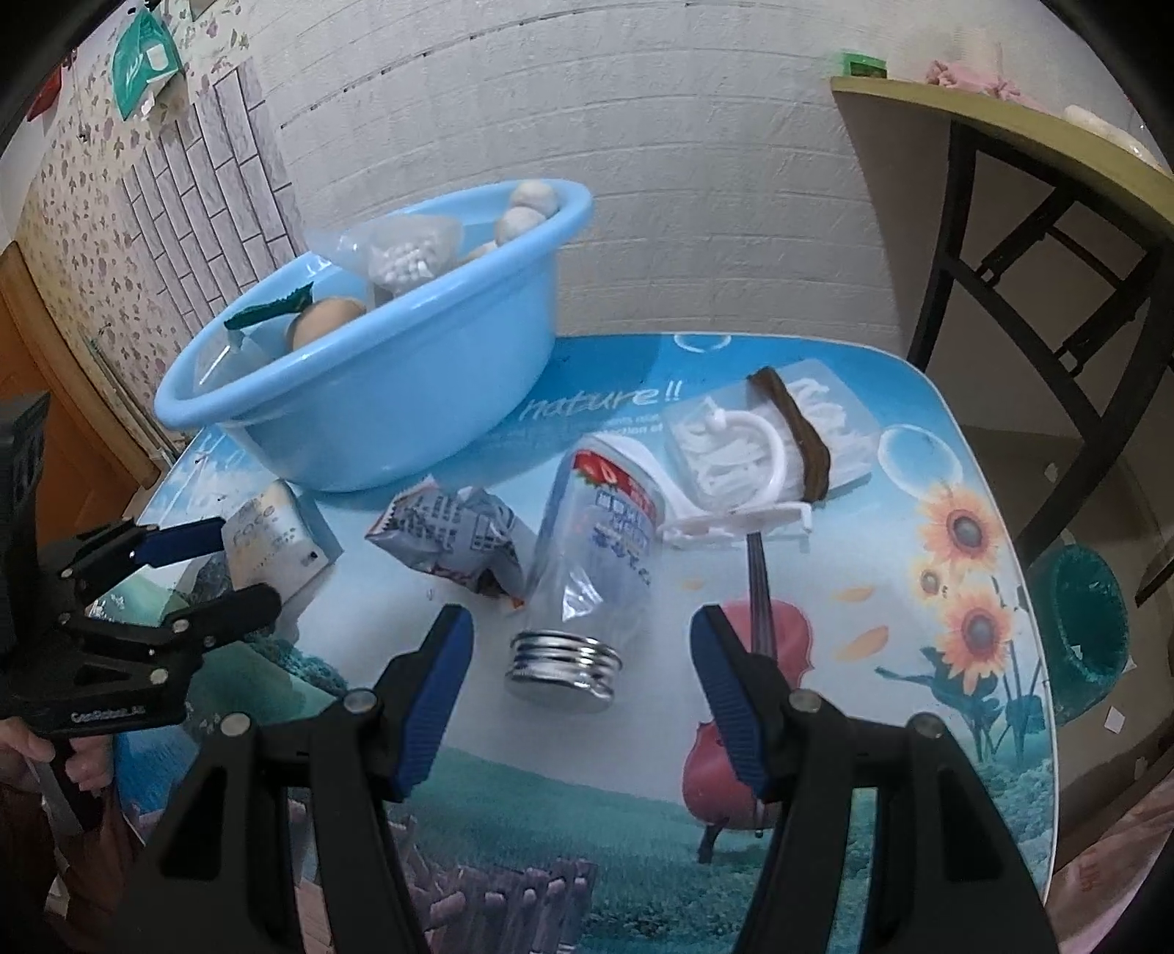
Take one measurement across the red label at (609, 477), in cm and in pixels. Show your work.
Actual size ≈ 3.1 cm
Opposite edges: (574, 455), (654, 506)
Size in pixels = √((654 - 574)² + (506 - 455)²) = 95 px
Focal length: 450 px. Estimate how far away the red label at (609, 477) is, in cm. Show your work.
Depth = focal length × actual size / size in pixels = 450 × 3.1 / 95 = 14.7 cm
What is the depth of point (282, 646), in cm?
15.5
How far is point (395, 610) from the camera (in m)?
0.161
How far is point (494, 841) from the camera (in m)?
0.102
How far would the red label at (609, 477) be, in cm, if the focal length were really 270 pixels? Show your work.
Depth = focal length × actual size / size in pixels = 270 × 3.1 / 95 = 8.8 cm
